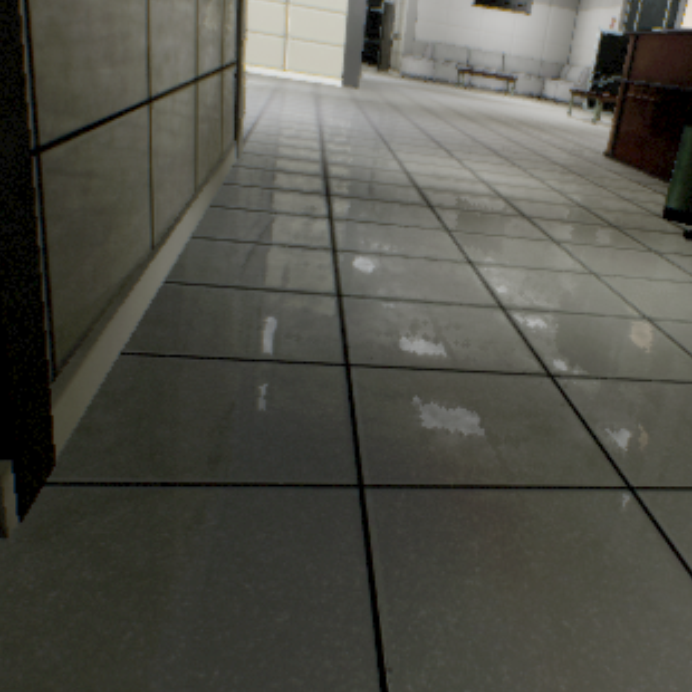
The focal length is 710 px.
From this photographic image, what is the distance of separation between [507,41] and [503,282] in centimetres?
2088

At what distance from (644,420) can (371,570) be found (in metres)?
0.82

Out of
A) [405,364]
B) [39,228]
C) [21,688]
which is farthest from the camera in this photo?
[405,364]

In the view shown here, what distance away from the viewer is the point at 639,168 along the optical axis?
20.1 ft

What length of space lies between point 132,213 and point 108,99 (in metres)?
0.32

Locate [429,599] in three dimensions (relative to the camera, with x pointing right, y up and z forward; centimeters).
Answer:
(12, -35, 98)

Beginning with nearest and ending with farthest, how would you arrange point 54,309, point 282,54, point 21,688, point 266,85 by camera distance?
point 21,688
point 54,309
point 266,85
point 282,54

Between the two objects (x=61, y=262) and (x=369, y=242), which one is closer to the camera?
(x=61, y=262)

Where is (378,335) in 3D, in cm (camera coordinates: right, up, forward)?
(9, 3, 187)

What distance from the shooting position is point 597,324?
2.11 meters

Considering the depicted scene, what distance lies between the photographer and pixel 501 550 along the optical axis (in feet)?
3.54

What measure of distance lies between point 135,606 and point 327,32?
12408mm

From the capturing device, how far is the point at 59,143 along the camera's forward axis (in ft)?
4.09

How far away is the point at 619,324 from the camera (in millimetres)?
2129

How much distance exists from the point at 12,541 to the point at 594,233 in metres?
3.00

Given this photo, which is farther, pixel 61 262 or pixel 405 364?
pixel 405 364

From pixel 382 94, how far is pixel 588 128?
3.43m

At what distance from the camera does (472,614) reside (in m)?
0.95

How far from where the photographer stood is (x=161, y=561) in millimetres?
1035

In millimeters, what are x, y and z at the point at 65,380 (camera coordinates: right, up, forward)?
(-448, -58, 1297)

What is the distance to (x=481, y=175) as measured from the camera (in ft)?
15.7

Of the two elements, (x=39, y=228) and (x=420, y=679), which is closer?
(x=420, y=679)

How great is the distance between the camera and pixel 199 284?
213cm
